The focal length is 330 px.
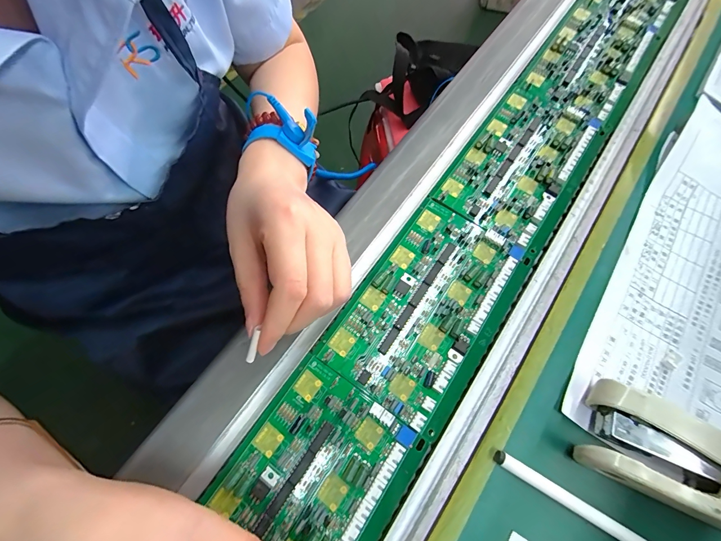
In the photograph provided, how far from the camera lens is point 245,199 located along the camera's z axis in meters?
0.190

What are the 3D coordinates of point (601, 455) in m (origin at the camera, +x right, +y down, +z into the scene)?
(0.131, 0.101, 0.179)

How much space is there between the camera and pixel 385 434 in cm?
21.1

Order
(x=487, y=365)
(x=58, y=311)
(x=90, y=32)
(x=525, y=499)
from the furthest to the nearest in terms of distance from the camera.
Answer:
(x=58, y=311) > (x=487, y=365) > (x=525, y=499) > (x=90, y=32)

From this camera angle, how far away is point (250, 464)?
20.3cm

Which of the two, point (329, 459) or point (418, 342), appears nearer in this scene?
point (329, 459)

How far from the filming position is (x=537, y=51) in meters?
0.338

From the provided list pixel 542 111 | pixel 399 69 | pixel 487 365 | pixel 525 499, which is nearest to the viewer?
pixel 525 499

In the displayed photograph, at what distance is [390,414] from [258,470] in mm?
88

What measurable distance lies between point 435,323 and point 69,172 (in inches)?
9.67

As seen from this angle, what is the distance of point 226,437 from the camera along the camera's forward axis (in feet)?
0.671

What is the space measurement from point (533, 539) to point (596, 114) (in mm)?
341

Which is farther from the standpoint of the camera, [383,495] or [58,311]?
[58,311]

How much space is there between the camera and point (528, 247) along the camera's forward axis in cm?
25.4

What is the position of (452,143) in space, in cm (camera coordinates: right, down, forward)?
(7.9, -11.0, 28.4)

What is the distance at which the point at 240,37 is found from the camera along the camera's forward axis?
27.4 cm

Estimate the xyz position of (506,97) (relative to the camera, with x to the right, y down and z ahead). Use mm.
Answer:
(138, -165, 312)

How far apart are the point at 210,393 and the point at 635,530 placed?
0.853 feet

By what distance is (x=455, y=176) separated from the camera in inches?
11.09

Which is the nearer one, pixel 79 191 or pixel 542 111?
pixel 79 191

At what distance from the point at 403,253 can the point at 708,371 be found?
8.60 inches

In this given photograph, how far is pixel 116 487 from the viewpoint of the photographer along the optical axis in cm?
15.1

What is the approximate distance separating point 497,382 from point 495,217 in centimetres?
13.0
